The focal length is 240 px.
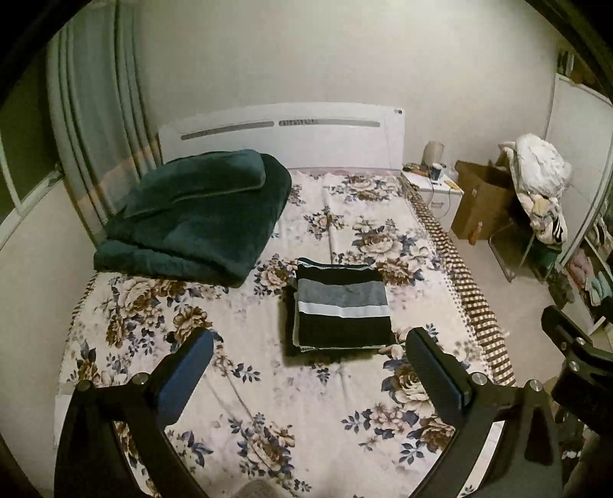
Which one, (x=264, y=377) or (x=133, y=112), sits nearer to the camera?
(x=264, y=377)

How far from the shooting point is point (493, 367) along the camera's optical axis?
523 mm

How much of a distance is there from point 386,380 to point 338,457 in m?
0.249

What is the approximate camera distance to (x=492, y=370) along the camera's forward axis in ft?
1.689

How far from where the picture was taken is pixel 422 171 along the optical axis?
1571 millimetres

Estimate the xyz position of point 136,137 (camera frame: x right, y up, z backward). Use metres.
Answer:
(-1.220, 0.866, -1.191)

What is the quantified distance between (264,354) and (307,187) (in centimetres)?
100.2

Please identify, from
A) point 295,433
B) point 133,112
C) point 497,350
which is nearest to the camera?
point 295,433

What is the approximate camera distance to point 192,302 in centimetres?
75.7

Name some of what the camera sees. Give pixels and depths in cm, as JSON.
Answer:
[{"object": "bed", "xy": [245, 383], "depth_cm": 56.4}, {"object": "white headboard", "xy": [284, 134], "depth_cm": 145.5}]

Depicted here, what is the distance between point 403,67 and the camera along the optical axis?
1.134m

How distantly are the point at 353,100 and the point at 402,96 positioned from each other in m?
0.373

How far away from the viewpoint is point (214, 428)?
1.510ft

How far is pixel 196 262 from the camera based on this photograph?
79.6cm

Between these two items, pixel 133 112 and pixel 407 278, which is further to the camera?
pixel 133 112

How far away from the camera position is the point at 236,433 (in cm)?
45.6

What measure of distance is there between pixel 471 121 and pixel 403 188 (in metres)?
1.043

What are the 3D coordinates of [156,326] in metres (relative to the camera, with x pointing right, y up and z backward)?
(-0.519, -0.237, -0.669)
